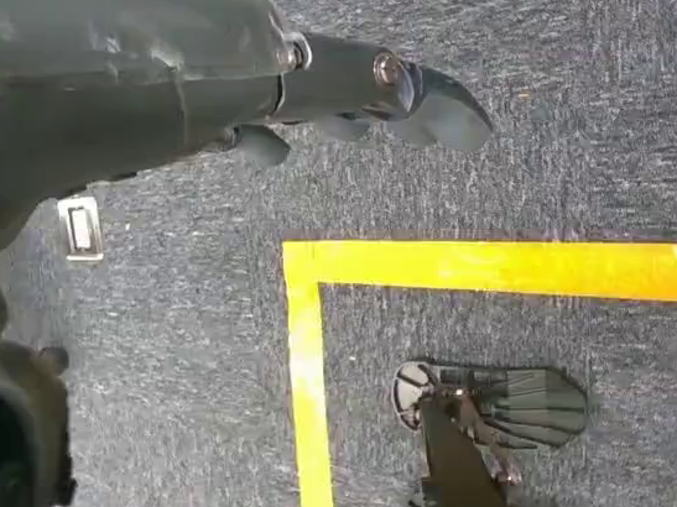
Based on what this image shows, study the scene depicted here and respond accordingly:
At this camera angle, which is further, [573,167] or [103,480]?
[103,480]

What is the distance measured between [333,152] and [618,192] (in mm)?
224

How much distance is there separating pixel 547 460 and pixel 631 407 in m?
0.074

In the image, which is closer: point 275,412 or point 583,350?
point 583,350

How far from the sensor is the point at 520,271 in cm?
39.1

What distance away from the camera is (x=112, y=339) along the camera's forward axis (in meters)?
0.615

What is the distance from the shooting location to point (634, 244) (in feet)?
1.155

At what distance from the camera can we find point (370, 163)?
1.443 ft

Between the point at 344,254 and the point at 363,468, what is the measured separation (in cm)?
19.4

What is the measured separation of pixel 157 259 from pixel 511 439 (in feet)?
1.283

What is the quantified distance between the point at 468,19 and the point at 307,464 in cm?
40.8

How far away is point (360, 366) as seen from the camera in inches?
18.24

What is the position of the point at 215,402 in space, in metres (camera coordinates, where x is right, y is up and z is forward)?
(-0.126, -0.154, 0.548)

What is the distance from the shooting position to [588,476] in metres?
0.375

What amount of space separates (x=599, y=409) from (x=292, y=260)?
279mm

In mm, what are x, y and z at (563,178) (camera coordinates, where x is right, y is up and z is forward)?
(160, 53, 370)

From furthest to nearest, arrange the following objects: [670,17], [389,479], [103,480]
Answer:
1. [103,480]
2. [389,479]
3. [670,17]

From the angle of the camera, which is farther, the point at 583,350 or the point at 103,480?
the point at 103,480

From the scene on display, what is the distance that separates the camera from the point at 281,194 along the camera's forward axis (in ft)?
1.591

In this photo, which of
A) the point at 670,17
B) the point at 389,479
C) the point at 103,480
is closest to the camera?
the point at 670,17

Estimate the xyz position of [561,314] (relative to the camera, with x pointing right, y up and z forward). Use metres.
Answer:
(0.163, -0.045, 0.379)

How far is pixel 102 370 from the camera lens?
62.8cm

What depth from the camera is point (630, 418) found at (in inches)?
14.19
